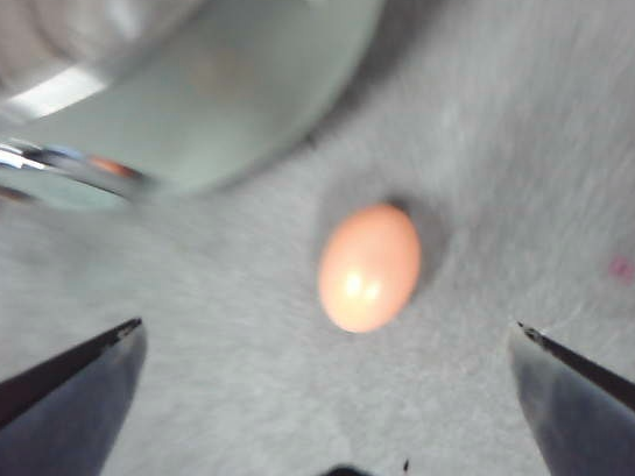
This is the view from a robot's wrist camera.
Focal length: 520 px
Prompt: Which of the egg @ column 369, row 267 and the surface at column 394, row 192 is the camera farther from?
Response: The surface at column 394, row 192

Prompt: how far between the surface at column 630, row 1 and the egg @ column 369, row 267
Report lengths in centimeters.
Response: 17.7 cm

Prompt: Quick one: depth of the surface at column 309, row 331 in centimeters?
Response: 26.7 cm

Prompt: How far do you reckon the surface at column 394, row 192 is from the surface at column 258, row 414 in centimeters?
Response: 13.2 cm

